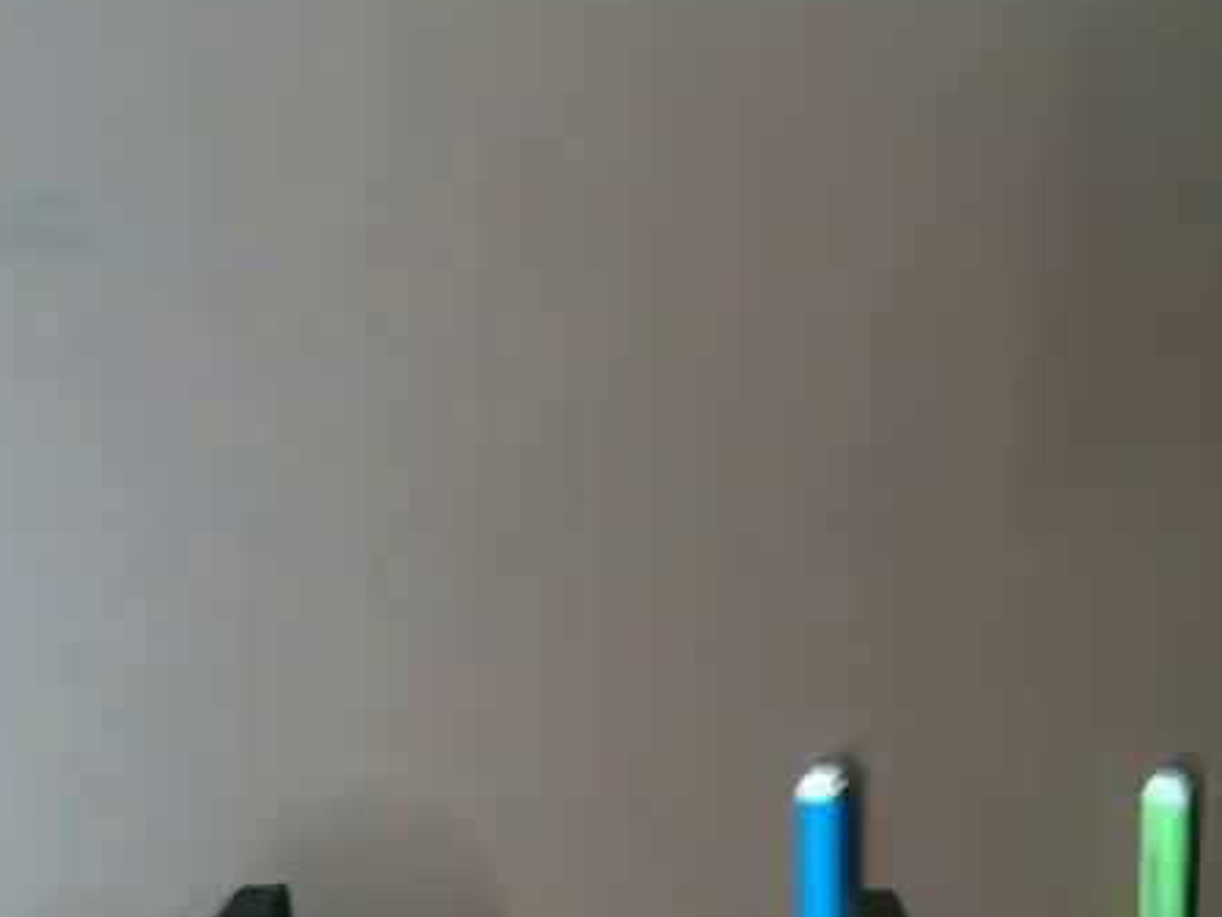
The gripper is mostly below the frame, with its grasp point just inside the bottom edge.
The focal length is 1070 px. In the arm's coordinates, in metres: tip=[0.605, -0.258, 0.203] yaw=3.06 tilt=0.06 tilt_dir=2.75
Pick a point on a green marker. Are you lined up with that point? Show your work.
Green marker: pixel (1168, 794)
Going straight down, the gripper lands at: (571, 622)
Gap right in the picture ~ 0.204 m
Gap up in the picture ~ -0.064 m
Picture right, in the arm's axes = (cos(yaw), sin(yaw)) = (cos(3.06), sin(3.06)) = (-0.997, 0.082)
Picture up, in the arm's axes = (-sin(yaw), cos(yaw)) = (-0.082, -0.997)
Move = gap right * picture right + gap up * picture up = 0.204 * (-0.997, 0.082) + (-0.064) * (-0.082, -0.997) = (-0.198, 0.081) m
New position = tip + move = (0.605, -0.258) + (-0.198, 0.081) = (0.407, -0.177) m
Length of the move = sqrt((-0.198)**2 + 0.081**2) = 0.214 m
Lined up (within 0.02 m)? 0.214 >= 0.02, so no
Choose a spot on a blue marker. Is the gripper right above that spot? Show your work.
Blue marker: pixel (827, 786)
Going straight down, the gripper lands at: (571, 622)
Gap right in the picture ~ 0.086 m
Gap up in the picture ~ -0.059 m
Picture right, in the arm's axes = (cos(yaw), sin(yaw)) = (cos(3.06), sin(3.06)) = (-0.997, 0.082)
Picture up, in the arm's axes = (-sin(yaw), cos(yaw)) = (-0.082, -0.997)
Move = gap right * picture right + gap up * picture up = 0.086 * (-0.997, 0.082) + (-0.059) * (-0.082, -0.997) = (-0.081, 0.066) m
New position = tip + move = (0.605, -0.258) + (-0.081, 0.066) = (0.524, -0.192) m
Length of the move = sqrt((-0.081)**2 + 0.066**2) = 0.104 m
Lined up (within 0.02 m)? 0.104 >= 0.02, so no
